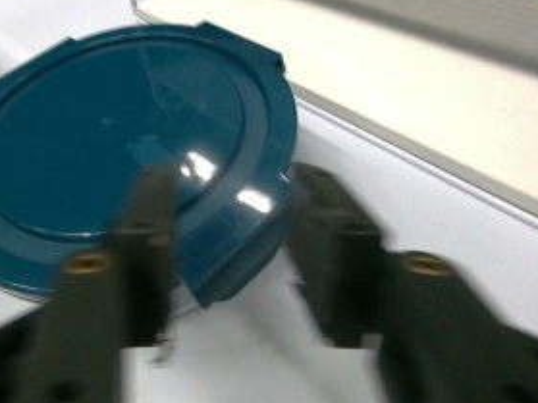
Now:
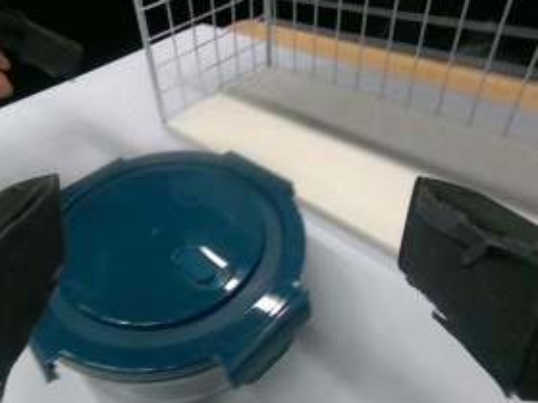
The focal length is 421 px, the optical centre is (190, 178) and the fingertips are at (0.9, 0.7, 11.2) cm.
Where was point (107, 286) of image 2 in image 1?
[42, 191]
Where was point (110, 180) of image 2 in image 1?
[54, 65]
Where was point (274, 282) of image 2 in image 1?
[254, 178]
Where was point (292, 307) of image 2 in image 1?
[276, 208]
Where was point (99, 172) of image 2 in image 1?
[40, 57]
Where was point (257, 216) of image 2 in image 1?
[236, 98]
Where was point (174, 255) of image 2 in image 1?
[128, 149]
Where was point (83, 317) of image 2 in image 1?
[14, 230]
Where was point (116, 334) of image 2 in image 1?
[53, 249]
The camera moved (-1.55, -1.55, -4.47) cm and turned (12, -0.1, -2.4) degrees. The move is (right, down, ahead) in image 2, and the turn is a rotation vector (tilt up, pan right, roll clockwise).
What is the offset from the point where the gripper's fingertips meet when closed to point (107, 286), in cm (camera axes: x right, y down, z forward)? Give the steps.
Same point in image 1: (42, 191)
Lens distortion: small
With the camera's turn undone = (42, 191) rotated by (-12, 0.1, 2.4) degrees = (36, 275)
Parallax in x = 36 - 107 = -71 px
Pixels from centre = 36 - 190 = -154 px
Depth = (focal length · move right - pixels from centre · move ahead) / parallax = (421 · (-1.55) - (-154) · (-4.47)) / (-71) = (-652.55 - 688.38) / (-71) = -1340.93 / (-71) = 18.9 cm
Right of the camera = (x - centre x) · depth / focal length = (107 - 190) · 18.9 / 421 = -3.7 cm
Down from the camera = (y - centre y) · depth / focal length = (286 - 178) · 18.9 / 421 = 4.8 cm
Offset = (right, down, depth) - fingertips = (-3.7, 4.8, 18.9) - (0.9, 0.7, 11.2) = (-4.6, 4.1, 7.7) cm
If I closed now, would that point be between the fingertips? no
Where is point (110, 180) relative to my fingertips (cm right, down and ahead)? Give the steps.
Same point in image 1: (54, 65)
Lens distortion: small
With the camera's turn undone = (54, 65) rotated by (-12, 0.1, 2.4) degrees = (62, 150)
Parallax in x = 62 - 110 = -48 px
Pixels from centre = 62 - 190 = -128 px
Depth = (focal length · move right - pixels from centre · move ahead) / parallax = (421 · (-1.55) - (-128) · (-4.47)) / (-48) = (-652.55 - 572.16) / (-48) = -1224.71 / (-48) = 25.5 cm
Right of the camera = (x - centre x) · depth / focal length = (110 - 190) · 25.5 / 421 = -4.8 cm
Down from the camera = (y - centre y) · depth / focal length = (180 - 178) · 25.5 / 421 = 0.1 cm
Offset = (right, down, depth) - fingertips = (-4.8, 0.1, 25.5) - (0.9, 0.7, 11.2) = (-5.7, -0.6, 14.3) cm
If I closed now, would that point be between the fingertips? no
